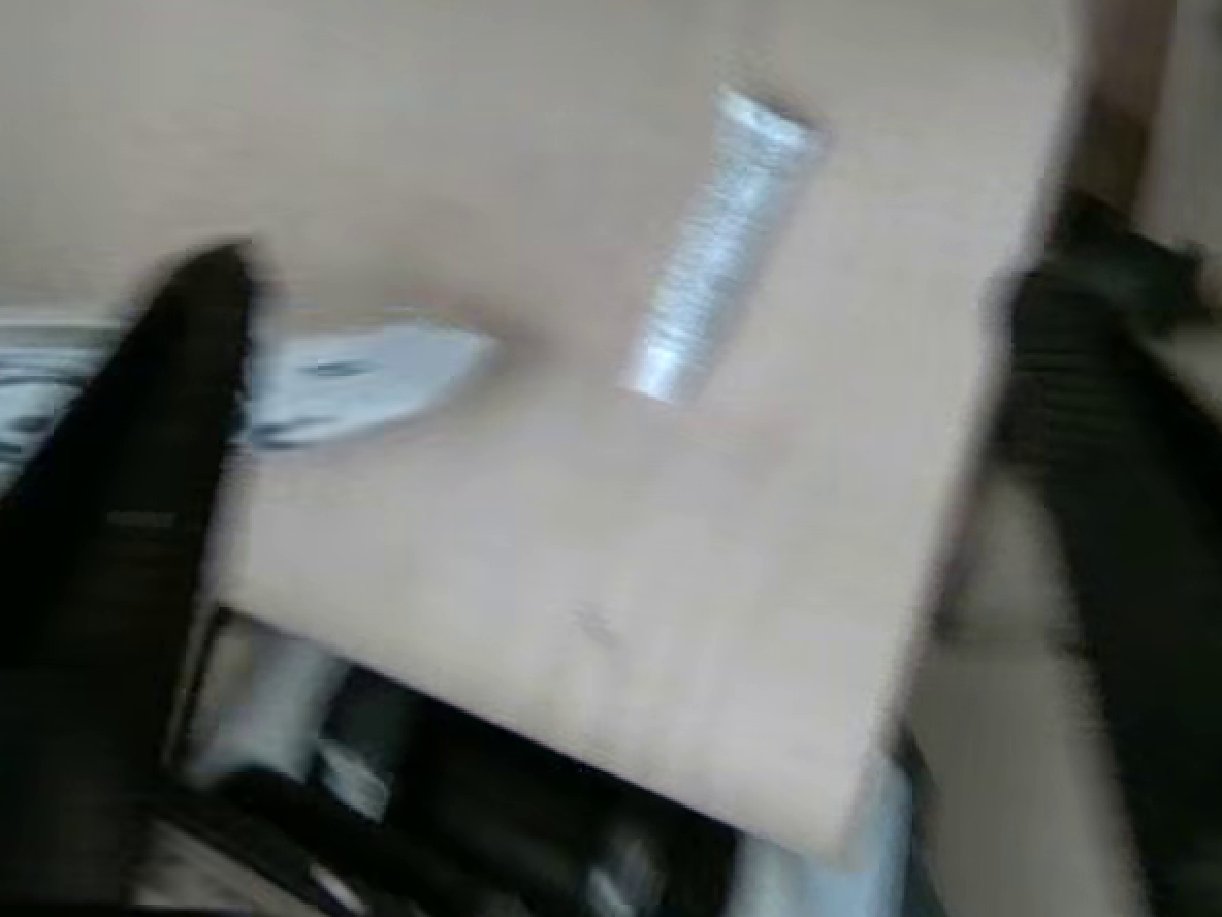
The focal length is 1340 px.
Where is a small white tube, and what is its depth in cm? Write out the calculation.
Position in the image: (768, 147)
Opposite edges: (677, 401), (775, 110)
Size in pixels = √((775 − 677)² + (401 − 110)²) = 307 px
Real size ≈ 7.0 cm
Depth = focal length × real size / size in pixels = 1340 × 7.0 / 307 = 30.6 cm
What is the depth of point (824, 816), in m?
0.287
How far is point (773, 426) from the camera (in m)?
0.299
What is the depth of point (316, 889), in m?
0.565
